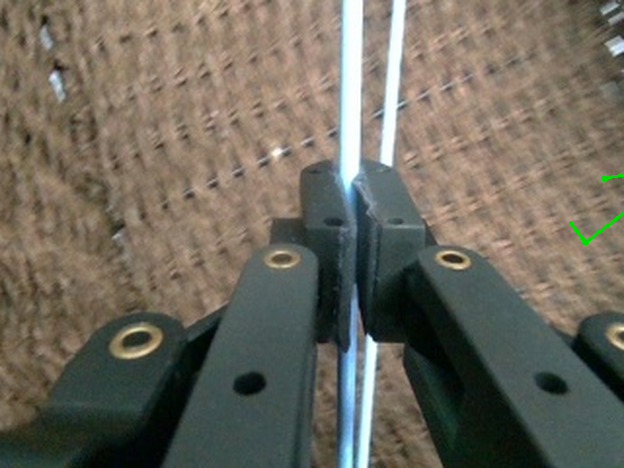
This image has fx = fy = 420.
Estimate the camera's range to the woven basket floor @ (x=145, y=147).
180 mm

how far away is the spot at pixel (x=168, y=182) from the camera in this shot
179 mm

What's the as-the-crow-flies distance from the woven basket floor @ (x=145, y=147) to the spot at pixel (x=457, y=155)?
137 mm

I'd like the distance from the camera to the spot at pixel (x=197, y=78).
187 mm

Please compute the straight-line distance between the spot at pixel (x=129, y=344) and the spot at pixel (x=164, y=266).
113 mm

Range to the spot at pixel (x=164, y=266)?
173 mm

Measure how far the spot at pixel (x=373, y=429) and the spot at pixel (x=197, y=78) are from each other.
165 mm

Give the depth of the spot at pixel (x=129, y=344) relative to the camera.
65 mm

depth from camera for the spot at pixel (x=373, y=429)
167 mm

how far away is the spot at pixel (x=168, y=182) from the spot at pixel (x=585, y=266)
186 mm

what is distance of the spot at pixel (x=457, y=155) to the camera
191 mm

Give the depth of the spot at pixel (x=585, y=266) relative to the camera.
186 mm

